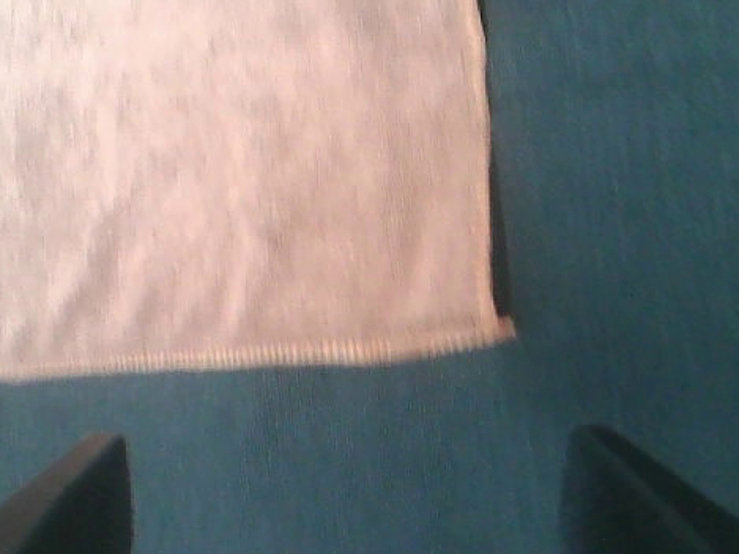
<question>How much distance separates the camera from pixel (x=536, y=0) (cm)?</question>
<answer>I'd estimate 21.6 cm.</answer>
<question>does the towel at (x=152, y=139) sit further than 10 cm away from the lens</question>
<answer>Yes.</answer>
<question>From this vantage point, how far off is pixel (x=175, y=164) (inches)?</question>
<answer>I'd estimate 10.4 in.</answer>
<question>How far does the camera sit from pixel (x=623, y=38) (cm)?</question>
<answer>Looks like 20.8 cm.</answer>
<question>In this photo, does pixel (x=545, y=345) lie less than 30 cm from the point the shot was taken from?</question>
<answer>Yes.</answer>
